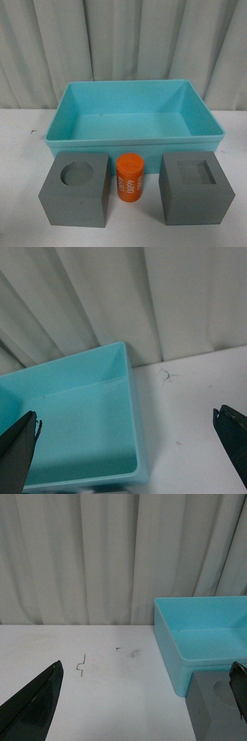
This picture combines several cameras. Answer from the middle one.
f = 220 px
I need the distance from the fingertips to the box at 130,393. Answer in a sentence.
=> Measured from the fingertips, the box at 130,393 is 25 cm away.
